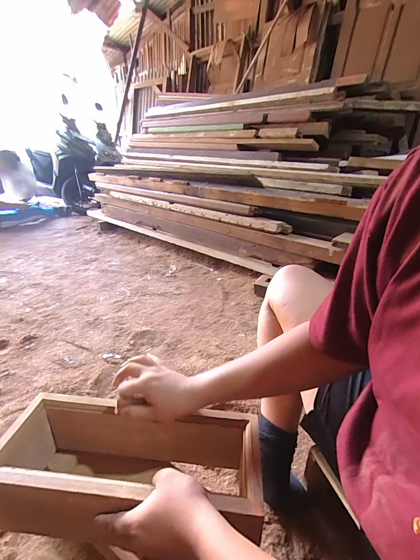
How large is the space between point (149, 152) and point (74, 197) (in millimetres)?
792

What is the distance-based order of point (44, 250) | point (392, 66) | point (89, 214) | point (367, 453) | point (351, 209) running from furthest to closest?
point (89, 214) > point (44, 250) > point (392, 66) > point (351, 209) > point (367, 453)

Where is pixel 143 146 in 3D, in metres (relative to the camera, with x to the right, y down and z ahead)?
(-0.587, -1.171, 2.349)

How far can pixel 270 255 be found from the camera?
1378 mm

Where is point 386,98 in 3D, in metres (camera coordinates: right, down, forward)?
(1.067, -1.096, 1.609)

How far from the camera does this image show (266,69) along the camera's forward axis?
200.4cm

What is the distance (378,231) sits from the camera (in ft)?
0.800

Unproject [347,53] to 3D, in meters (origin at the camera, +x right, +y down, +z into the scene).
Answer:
(0.900, -1.486, 1.748)

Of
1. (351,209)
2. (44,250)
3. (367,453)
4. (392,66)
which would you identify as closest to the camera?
(367,453)

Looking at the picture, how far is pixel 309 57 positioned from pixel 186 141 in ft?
3.334

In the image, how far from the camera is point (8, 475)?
0.360 m

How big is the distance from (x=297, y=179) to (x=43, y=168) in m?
1.900

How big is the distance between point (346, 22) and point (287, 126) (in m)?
0.829

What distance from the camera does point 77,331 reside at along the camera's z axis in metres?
1.105

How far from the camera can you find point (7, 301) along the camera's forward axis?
4.185 ft

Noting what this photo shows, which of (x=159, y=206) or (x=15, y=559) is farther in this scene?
(x=159, y=206)

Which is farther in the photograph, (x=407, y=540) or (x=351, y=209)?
(x=351, y=209)

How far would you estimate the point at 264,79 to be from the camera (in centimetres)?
208.4

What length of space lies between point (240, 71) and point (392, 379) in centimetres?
233.8

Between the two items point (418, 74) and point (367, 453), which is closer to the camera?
point (367, 453)

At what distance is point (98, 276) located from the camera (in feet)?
5.328

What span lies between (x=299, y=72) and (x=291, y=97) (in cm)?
50.5

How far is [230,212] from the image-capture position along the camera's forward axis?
1504 mm
